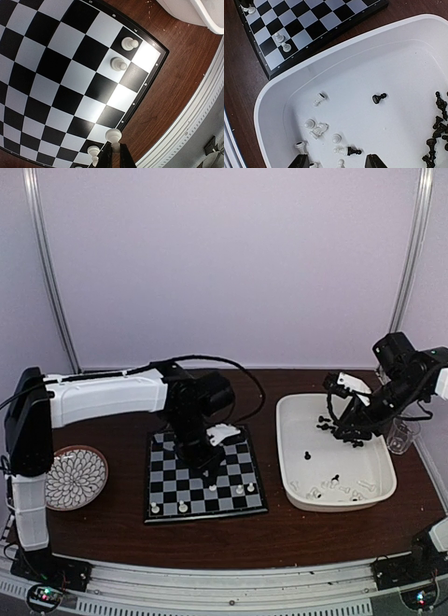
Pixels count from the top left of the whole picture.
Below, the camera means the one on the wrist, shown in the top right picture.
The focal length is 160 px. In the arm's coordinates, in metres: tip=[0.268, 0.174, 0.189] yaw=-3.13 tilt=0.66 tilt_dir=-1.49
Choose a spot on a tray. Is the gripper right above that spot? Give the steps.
Tray: at (342, 49)
Spot straight below the gripper: (343, 133)
Offset right in the image ≈ 0.003 m
Offset up in the image ≈ 0.117 m
Image right, in the arm's axes = (cos(yaw), sin(yaw)) = (cos(-3.13), sin(-3.13)) = (-1.000, -0.012)
Image up, in the arm's axes = (-sin(yaw), cos(yaw)) = (0.012, -1.000)
Move = offset right · image right + offset up · image up = 0.003 · (-1.000, -0.012) + 0.117 · (0.012, -1.000) = (-0.002, -0.117) m
New position = tip + move = (0.268, 0.174) + (-0.002, -0.117) = (0.266, 0.057) m
Distance to move = √((-0.002)² + (-0.117)²) = 0.117 m
Lined up (within 0.02 m)? 0.117 ≥ 0.02, so no
